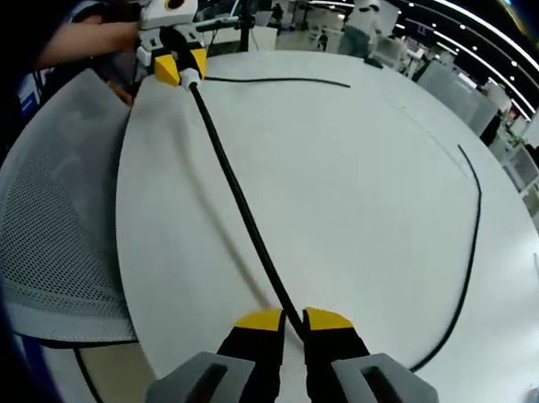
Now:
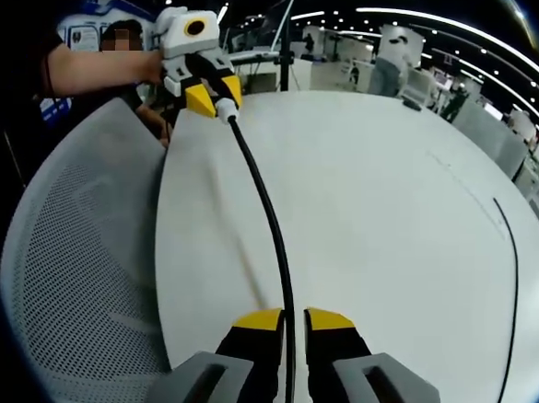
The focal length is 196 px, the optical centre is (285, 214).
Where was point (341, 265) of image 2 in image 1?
[281, 174]
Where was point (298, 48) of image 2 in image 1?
[264, 16]
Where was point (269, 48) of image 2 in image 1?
[229, 14]
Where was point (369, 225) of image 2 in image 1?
[311, 145]
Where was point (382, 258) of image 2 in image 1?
[324, 169]
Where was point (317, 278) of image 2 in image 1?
[258, 184]
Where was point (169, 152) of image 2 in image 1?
[134, 112]
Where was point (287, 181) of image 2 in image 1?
[235, 117]
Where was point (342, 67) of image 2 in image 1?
[310, 34]
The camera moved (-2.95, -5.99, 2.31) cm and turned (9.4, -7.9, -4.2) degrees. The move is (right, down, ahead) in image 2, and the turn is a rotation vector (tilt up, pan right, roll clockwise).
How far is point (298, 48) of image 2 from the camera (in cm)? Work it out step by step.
Same point in image 1: (264, 16)
Lens distortion: too large to triangulate
Estimated depth ~ 209.4 cm
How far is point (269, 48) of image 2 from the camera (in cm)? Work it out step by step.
Same point in image 1: (229, 14)
Lens distortion: too large to triangulate
Estimated depth ~ 46.3 cm
